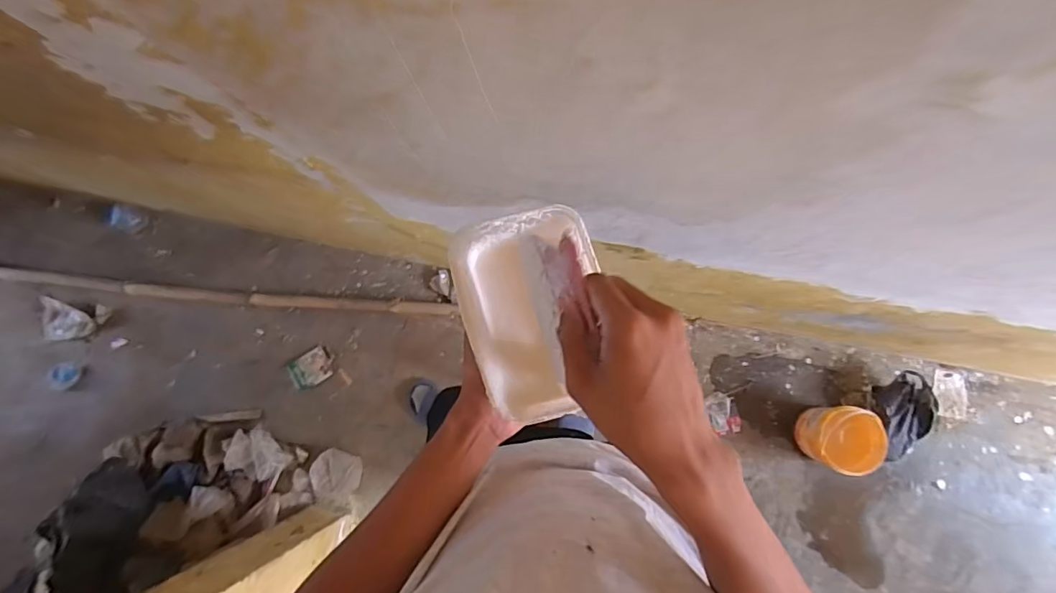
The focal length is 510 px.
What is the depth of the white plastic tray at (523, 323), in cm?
43.9
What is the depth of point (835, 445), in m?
1.209
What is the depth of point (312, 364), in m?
1.468
